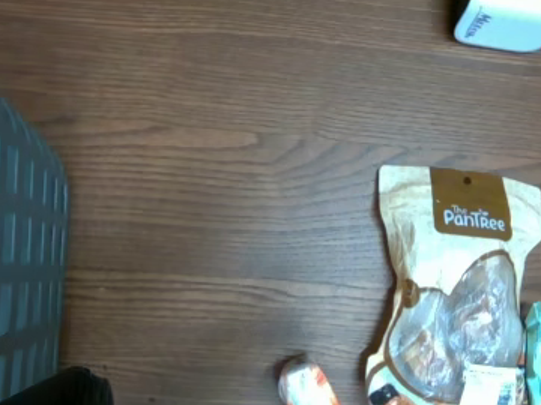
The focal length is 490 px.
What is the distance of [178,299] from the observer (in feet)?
1.323

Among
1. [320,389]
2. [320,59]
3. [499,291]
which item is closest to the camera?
[320,389]

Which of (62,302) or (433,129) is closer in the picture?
(62,302)

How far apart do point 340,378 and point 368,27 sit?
31.0 centimetres

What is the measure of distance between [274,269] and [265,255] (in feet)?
0.044

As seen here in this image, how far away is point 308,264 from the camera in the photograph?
40.8 centimetres

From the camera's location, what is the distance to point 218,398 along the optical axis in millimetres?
392

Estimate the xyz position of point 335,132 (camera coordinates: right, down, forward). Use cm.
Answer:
(5.8, -6.1, 42.6)

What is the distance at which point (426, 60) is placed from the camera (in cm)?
43.8

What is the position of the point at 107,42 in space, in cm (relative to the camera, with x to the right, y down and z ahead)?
(-13.4, -13.3, 43.5)

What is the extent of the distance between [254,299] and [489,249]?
19.5 cm

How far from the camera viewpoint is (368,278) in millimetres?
407

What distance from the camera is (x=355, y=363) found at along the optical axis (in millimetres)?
397

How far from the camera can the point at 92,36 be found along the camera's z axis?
0.435 m

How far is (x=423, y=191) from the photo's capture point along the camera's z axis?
1.307 ft

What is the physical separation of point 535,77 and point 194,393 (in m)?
0.415

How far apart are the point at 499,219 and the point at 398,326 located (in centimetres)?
12.3

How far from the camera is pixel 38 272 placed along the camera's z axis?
0.323m

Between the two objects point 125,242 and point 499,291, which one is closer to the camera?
point 499,291

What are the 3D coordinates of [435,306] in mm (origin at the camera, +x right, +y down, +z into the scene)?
(130, 82, 369)

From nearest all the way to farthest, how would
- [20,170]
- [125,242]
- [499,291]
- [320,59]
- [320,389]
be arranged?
[20,170]
[320,389]
[499,291]
[125,242]
[320,59]

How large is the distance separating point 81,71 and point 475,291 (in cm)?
37.0

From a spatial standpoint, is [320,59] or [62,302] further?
[320,59]
